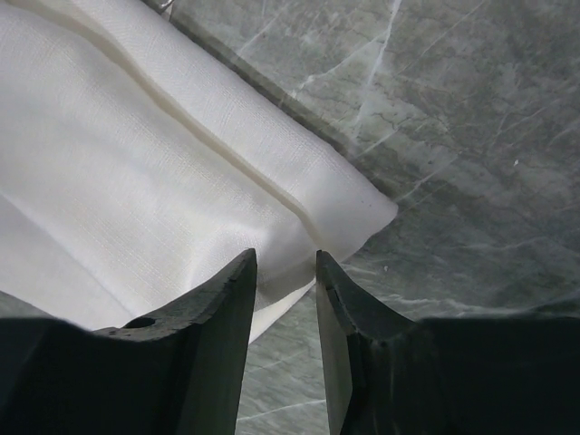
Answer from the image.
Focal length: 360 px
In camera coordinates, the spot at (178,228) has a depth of 17.5cm.
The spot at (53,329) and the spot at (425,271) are 15.2cm apart.
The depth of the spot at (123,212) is 17.8cm.
